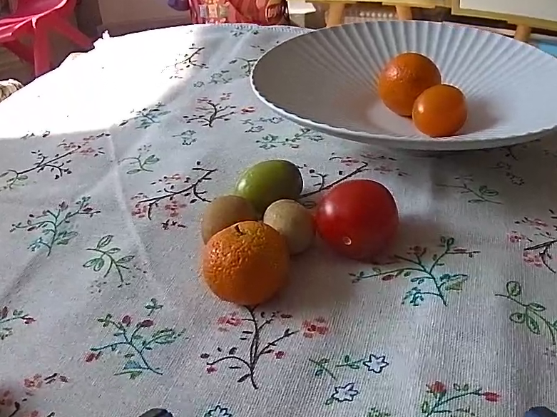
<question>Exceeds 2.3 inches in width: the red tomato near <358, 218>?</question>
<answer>No</answer>
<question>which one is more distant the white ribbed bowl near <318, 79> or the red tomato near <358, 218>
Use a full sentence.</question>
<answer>Checking the white ribbed bowl near <318, 79> against the red tomato near <358, 218>, the farther from the camera turns out to be the white ribbed bowl.</answer>
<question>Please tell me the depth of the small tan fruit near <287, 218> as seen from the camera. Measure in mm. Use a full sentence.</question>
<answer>Relative to the camera, the small tan fruit near <287, 218> sits at a depth of 230 millimeters.</answer>
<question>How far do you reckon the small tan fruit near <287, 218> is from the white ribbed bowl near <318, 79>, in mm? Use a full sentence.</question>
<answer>The small tan fruit near <287, 218> and the white ribbed bowl near <318, 79> are 155 millimeters apart.</answer>
